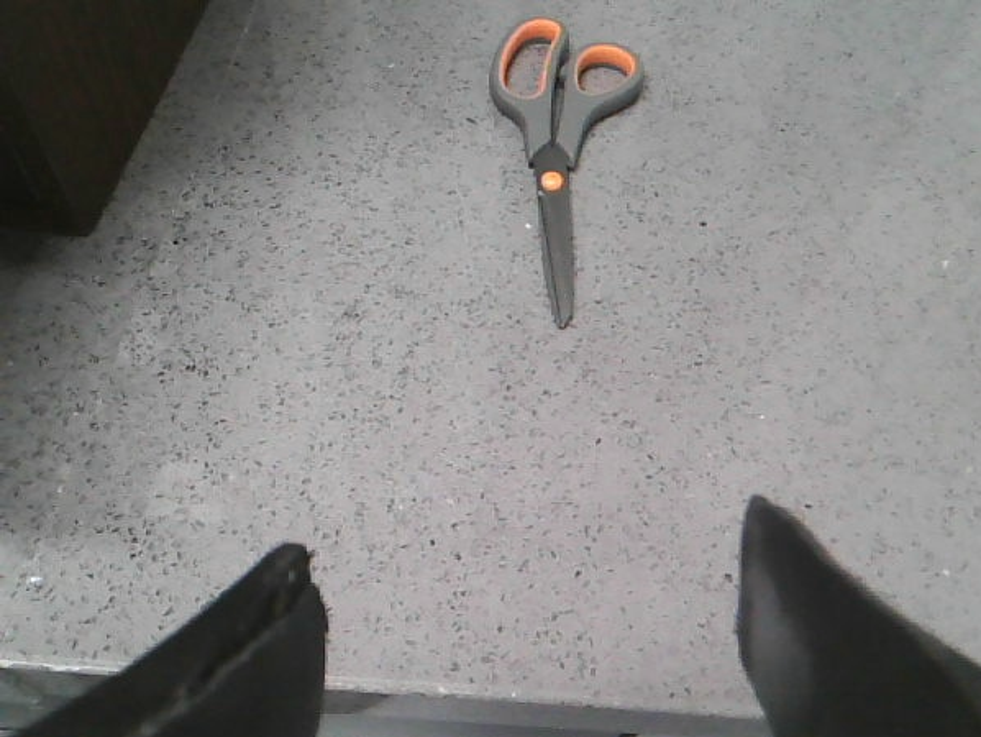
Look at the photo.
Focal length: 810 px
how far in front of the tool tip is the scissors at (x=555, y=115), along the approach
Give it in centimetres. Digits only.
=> 32.7
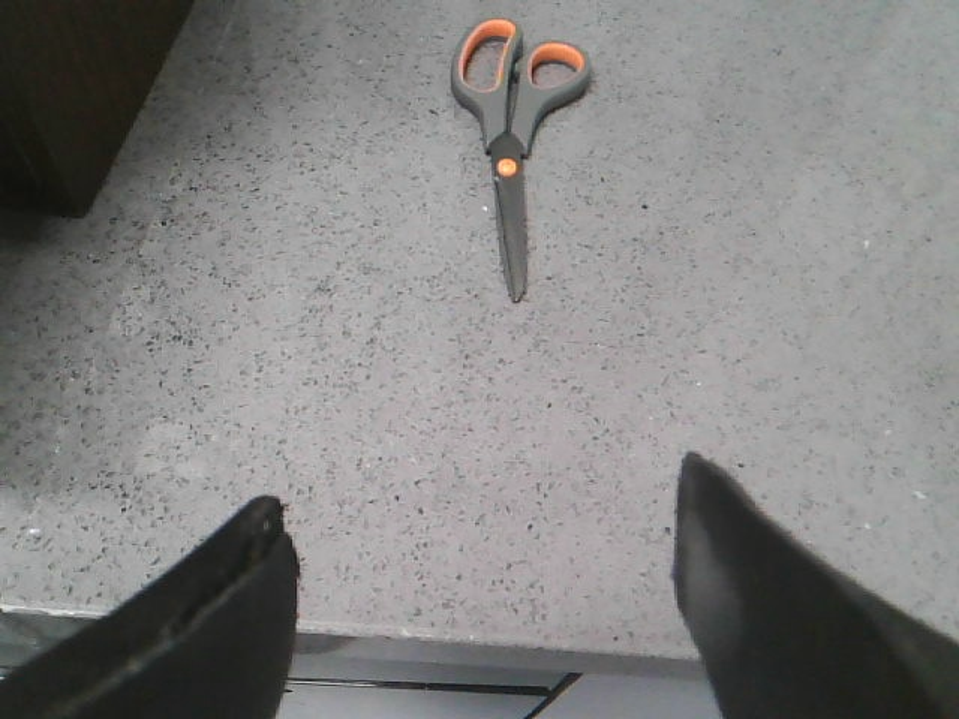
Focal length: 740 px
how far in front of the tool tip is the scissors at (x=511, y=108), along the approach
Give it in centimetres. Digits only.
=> 32.6
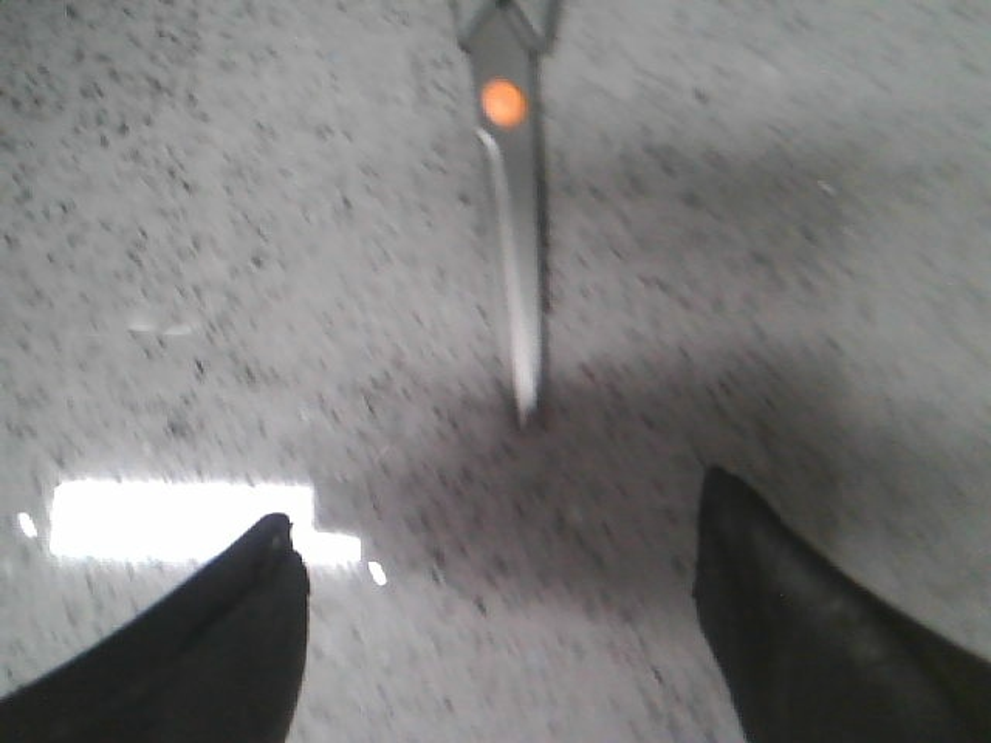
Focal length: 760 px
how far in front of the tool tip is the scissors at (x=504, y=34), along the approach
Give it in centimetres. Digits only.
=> 11.4
